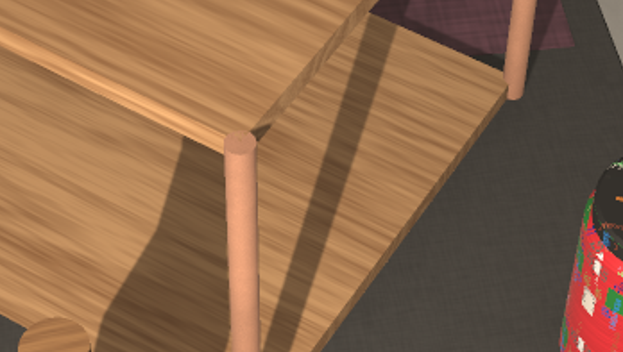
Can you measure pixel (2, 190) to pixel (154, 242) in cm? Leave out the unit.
10.1
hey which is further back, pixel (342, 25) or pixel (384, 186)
pixel (384, 186)
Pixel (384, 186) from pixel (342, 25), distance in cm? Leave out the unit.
26.7
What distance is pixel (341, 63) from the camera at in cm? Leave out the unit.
118.4
